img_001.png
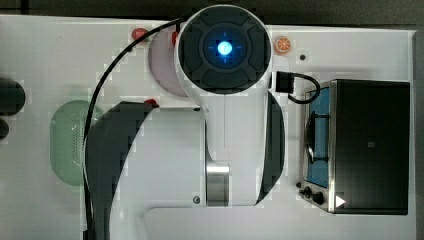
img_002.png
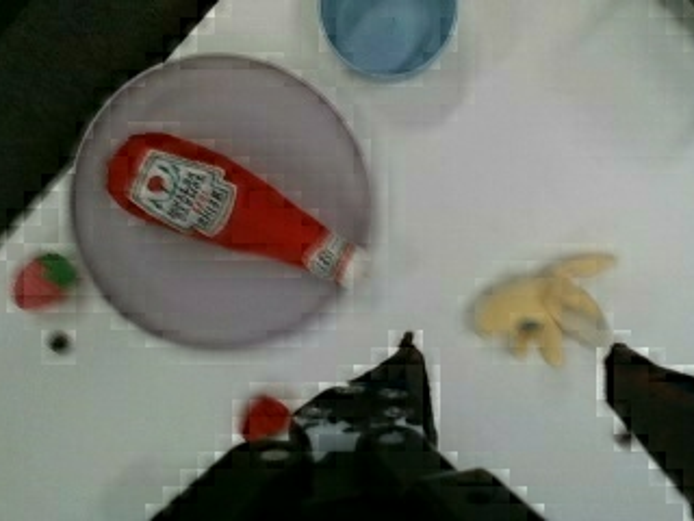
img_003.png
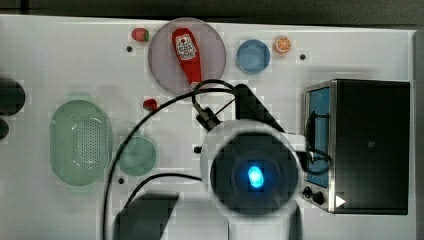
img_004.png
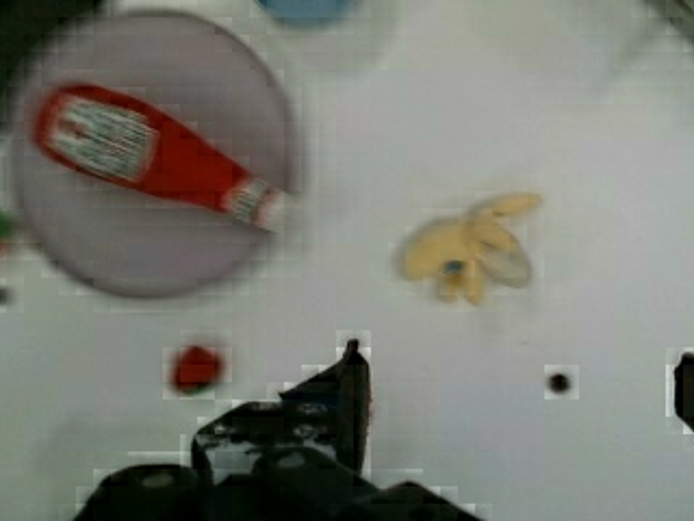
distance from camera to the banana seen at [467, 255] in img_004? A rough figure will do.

The depth is 596 millimeters.

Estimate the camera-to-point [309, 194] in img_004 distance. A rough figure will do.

607 millimeters from the camera.

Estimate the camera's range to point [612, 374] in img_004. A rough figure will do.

It's roughly 589 millimeters from the lens.

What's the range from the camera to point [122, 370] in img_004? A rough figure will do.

Looks like 606 millimeters.

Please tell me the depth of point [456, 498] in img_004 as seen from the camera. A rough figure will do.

The camera is 591 millimeters from point [456, 498] in img_004.

